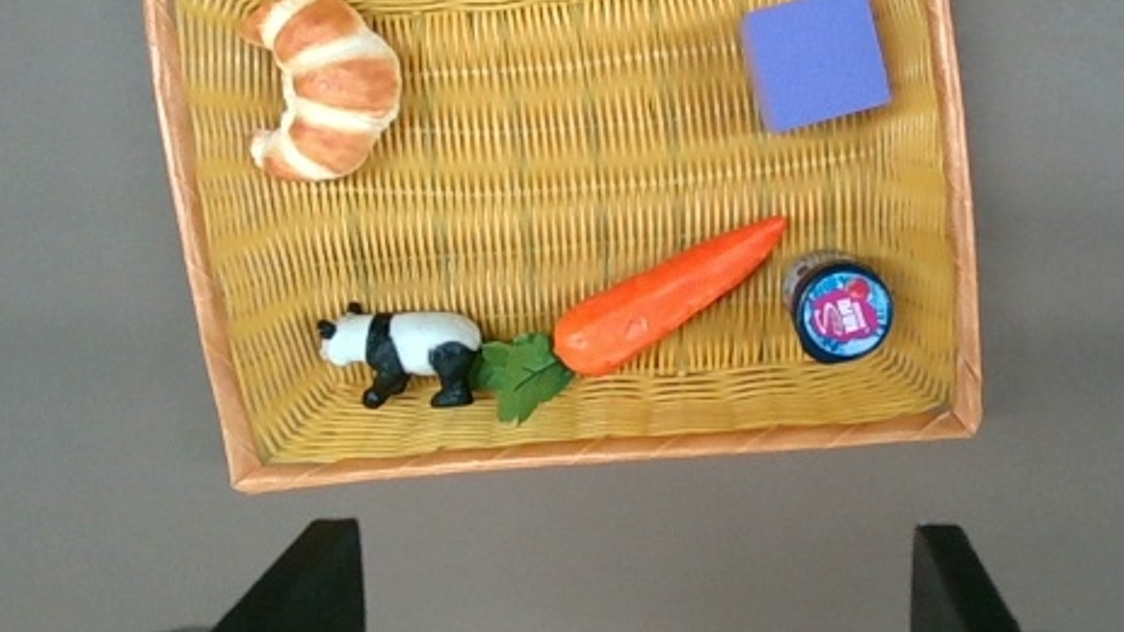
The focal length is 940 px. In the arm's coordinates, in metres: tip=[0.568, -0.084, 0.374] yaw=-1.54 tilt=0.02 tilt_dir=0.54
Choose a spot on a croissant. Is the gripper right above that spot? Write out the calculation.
Croissant: at (340, 69)
Spot straight below the gripper: (682, 294)
Error right in the image ~ -0.171 m
Error up in the image ~ 0.122 m
Image right, in the arm's axes = (cos(yaw), sin(yaw)) = (cos(-1.54), sin(-1.54)) = (0.031, -1.000)
Image up, in the arm's axes = (-sin(yaw), cos(yaw)) = (1.000, 0.031)
Move = error right * image right + error up * image up = -0.171 * (0.031, -1.000) + 0.122 * (1.000, 0.031) = (0.117, 0.175) m
New position = tip + move = (0.568, -0.084) + (0.117, 0.175) = (0.685, 0.091) m
Length of the move = sqrt(0.117**2 + 0.175**2) = 0.211 m
Lined up (within 0.02 m)? 0.211 >= 0.02, so no
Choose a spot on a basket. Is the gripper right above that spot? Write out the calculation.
Basket: at (577, 136)
Spot straight below the gripper: (682, 294)
Error right in the image ~ -0.057 m
Error up in the image ~ 0.087 m
Image right, in the arm's axes = (cos(yaw), sin(yaw)) = (cos(-1.54), sin(-1.54)) = (0.031, -1.000)
Image up, in the arm's axes = (-sin(yaw), cos(yaw)) = (1.000, 0.031)
Move = error right * image right + error up * image up = -0.057 * (0.031, -1.000) + 0.087 * (1.000, 0.031) = (0.085, 0.060) m
New position = tip + move = (0.568, -0.084) + (0.085, 0.060) = (0.653, -0.024) m
Length of the move = sqrt(0.085**2 + 0.060**2) = 0.104 m
Lined up (within 0.02 m)? 0.104 >= 0.02, so no
